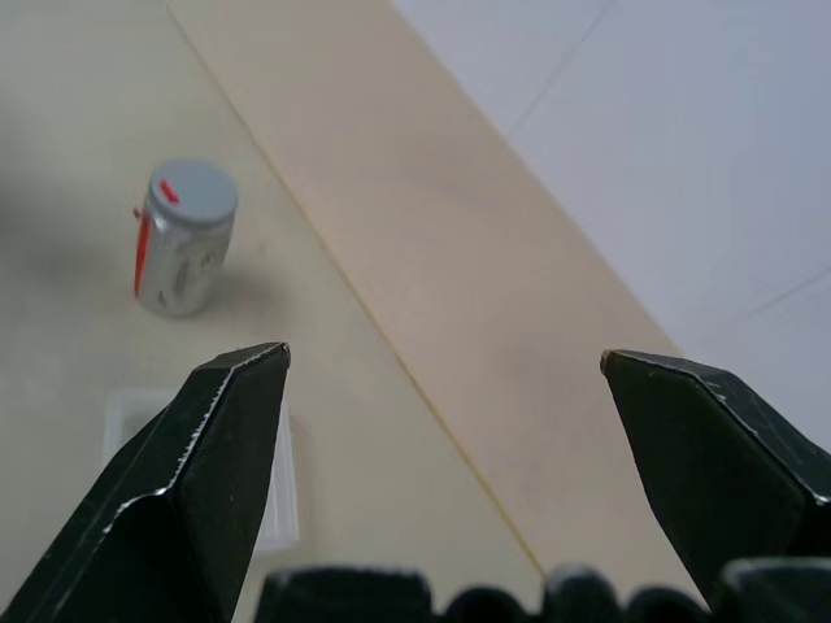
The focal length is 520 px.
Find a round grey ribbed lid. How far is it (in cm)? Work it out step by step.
Position in the image: (195, 194)
Endpoints: (149, 184), (236, 199)
Apparent span = √((236 − 149)² + (199 − 184)²) = 88 px
Real span ≈ 4.9 cm
Depth = focal length × real span ÷ apparent span = 520 × 4.9 ÷ 88 = 29.0 cm
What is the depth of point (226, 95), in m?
0.552
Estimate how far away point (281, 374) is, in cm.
10.0
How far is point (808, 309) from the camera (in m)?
0.574
